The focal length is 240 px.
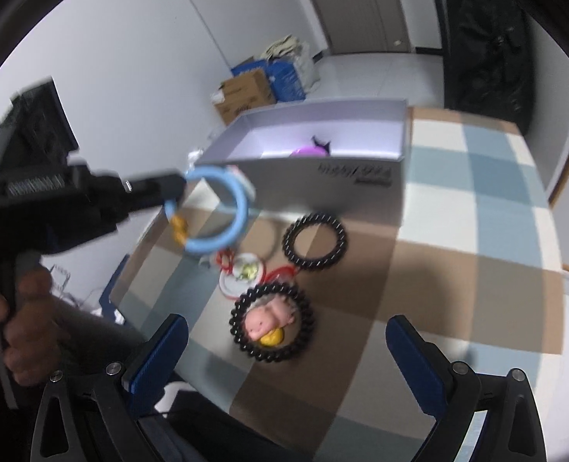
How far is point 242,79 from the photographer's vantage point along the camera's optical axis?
3.298ft

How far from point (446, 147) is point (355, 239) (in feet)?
0.497

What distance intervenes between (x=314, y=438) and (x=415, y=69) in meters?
2.055

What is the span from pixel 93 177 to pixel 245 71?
1.382 metres

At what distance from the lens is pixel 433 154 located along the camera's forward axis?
19.7 cm

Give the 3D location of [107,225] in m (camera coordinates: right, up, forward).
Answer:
(-0.141, 0.007, 0.152)

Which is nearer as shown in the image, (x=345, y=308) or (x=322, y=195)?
(x=345, y=308)

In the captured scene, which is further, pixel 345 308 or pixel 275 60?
pixel 275 60

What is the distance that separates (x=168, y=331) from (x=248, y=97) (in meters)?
1.161

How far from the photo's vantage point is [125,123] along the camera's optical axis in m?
0.775

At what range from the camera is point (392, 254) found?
0.154 m

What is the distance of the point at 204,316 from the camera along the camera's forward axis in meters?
0.177

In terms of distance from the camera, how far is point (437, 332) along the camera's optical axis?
0.364ft

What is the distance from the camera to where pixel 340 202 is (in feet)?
0.567

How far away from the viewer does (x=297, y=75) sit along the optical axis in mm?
1236

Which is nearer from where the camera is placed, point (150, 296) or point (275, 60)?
point (150, 296)

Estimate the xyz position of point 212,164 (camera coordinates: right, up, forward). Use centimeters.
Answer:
(-6.3, 5.9, 19.7)

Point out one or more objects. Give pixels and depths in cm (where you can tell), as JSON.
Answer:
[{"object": "pink charm", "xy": [273, 324], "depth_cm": 13.7}, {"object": "black bead bracelet", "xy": [315, 241]}]
